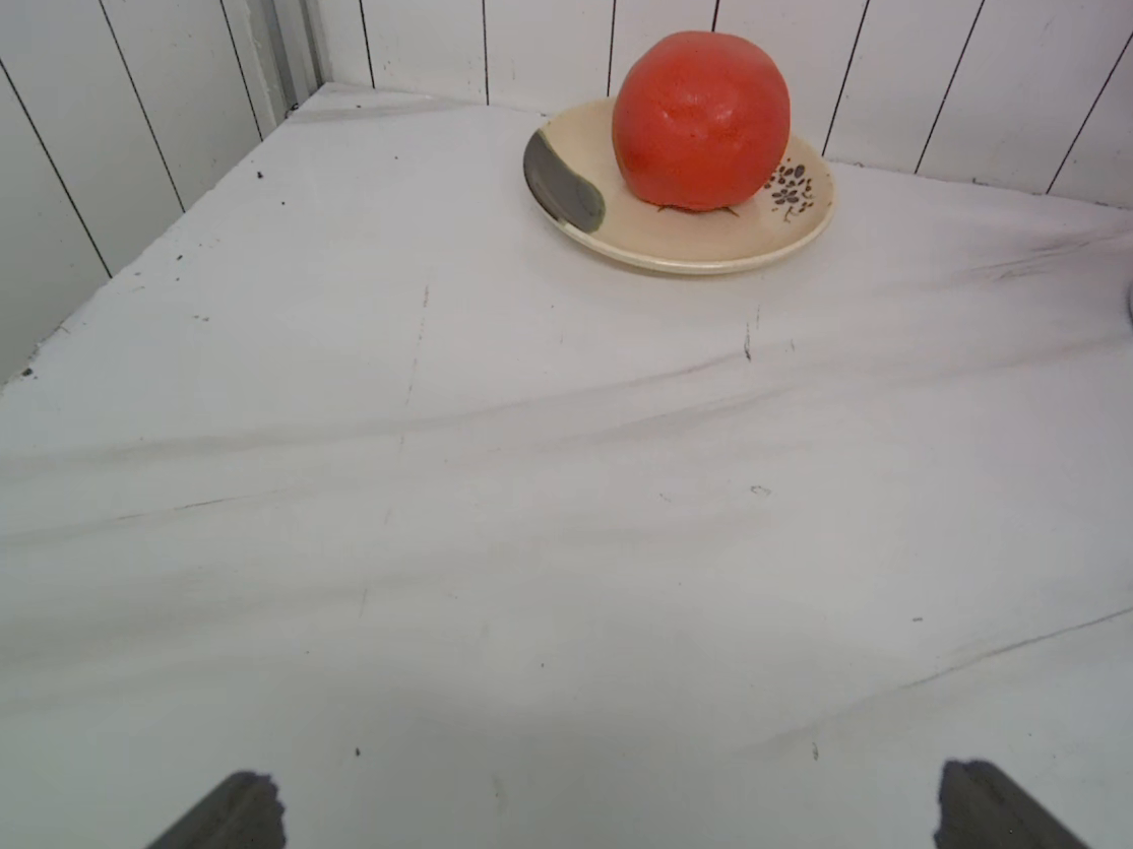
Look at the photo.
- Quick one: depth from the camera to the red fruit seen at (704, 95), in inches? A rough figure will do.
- About 12 inches from the camera.
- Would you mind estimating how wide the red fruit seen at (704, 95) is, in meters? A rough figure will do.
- Somewhere near 0.08 meters.
